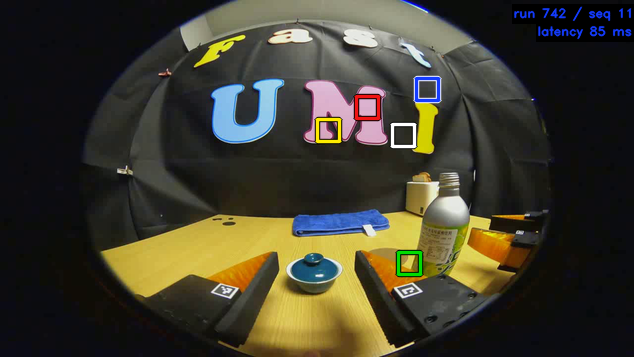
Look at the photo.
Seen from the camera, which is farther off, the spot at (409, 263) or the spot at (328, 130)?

The spot at (328, 130).

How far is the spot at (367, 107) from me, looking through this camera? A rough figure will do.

59 centimetres.

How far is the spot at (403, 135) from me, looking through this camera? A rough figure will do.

63 centimetres.

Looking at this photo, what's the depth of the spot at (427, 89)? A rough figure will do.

56 centimetres.

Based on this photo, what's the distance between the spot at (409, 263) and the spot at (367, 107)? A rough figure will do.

65 centimetres.

